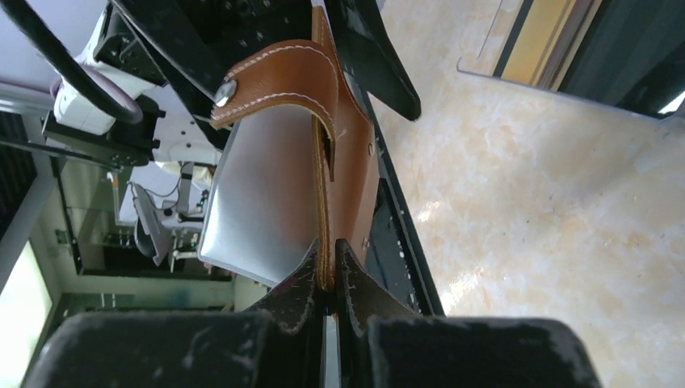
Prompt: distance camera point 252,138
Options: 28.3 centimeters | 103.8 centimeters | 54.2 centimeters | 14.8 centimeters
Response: 14.8 centimeters

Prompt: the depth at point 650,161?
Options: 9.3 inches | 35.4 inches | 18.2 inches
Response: 9.3 inches

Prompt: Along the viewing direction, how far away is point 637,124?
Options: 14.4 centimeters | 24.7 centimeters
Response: 24.7 centimeters

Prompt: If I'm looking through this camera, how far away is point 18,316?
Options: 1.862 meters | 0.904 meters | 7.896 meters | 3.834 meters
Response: 3.834 meters

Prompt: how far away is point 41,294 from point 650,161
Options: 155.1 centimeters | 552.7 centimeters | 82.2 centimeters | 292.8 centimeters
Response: 552.7 centimeters

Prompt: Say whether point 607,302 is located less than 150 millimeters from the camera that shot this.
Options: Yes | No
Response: No

